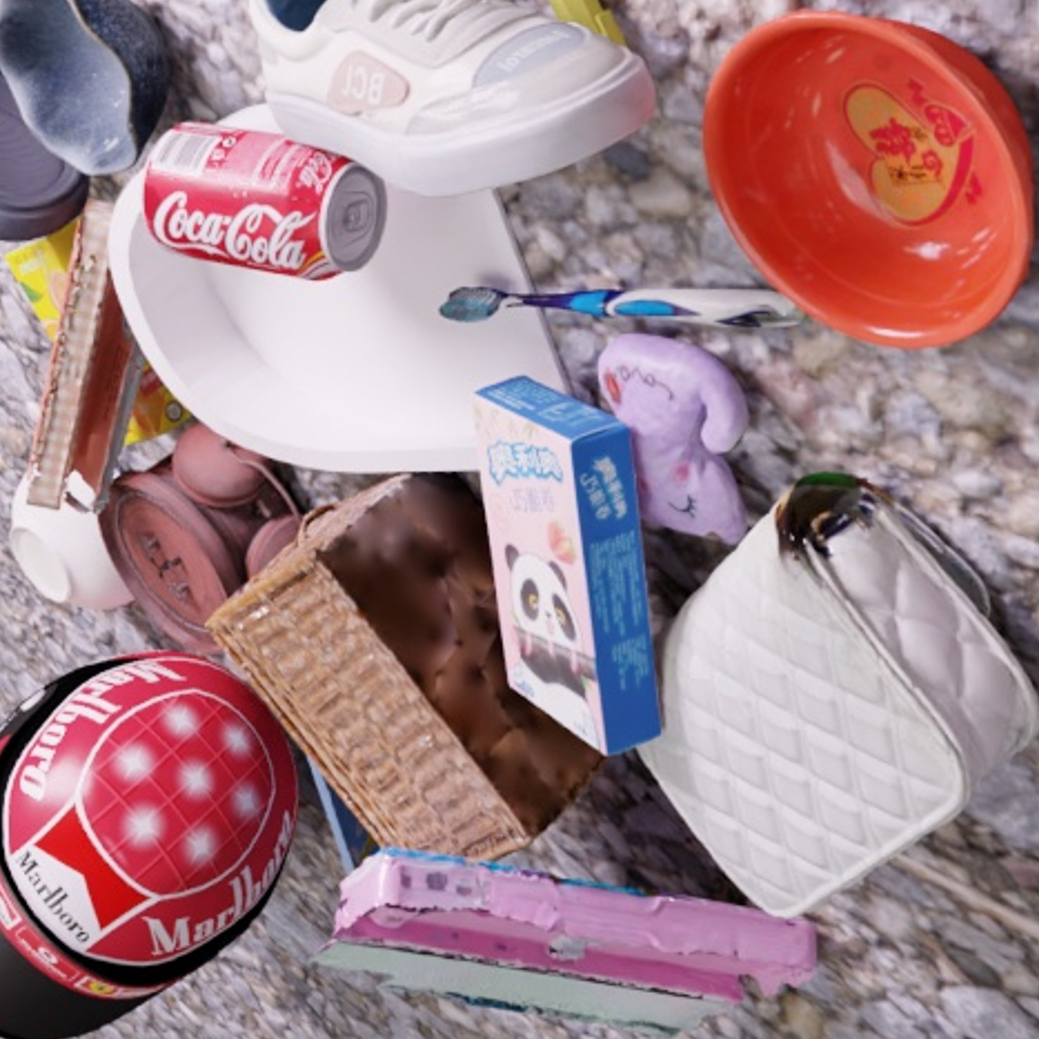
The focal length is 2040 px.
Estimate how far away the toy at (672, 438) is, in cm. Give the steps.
Opposite edges: (651, 333), (722, 542)
Real size: about 9.5 cm
Size in the image = sqrt((722 - 651)^2 + (542 - 333)^2) = 221 px
Distance from the camera = focal length * real size / size in the image = 2040 * 9.5 / 221 = 87.7 cm
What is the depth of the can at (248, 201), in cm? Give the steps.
Opposite edges: (140, 181), (385, 225)
Real size: about 11.4 cm
Size in the image = sqrt((385 - 140)^2 + (225 - 181)^2) = 249 px
Distance from the camera = focal length * real size / size in the image = 2040 * 11.4 / 249 = 93.4 cm
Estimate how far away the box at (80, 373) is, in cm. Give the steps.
Opposite edges: (112, 205), (44, 507)
Real size: about 17.4 cm
Size in the image = sqrt((112 - 44)^2 + (507 - 205)^2) = 310 px
Distance from the camera = focal length * real size / size in the image = 2040 * 17.4 / 310 = 114.5 cm
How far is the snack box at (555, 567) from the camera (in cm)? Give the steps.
Opposite edges: (548, 387), (586, 744)
Real size: about 16.2 cm
Size in the image = sqrt((586 - 548)^2 + (744 - 387)^2) = 359 px
Distance from the camera = focal length * real size / size in the image = 2040 * 16.2 / 359 = 92.1 cm
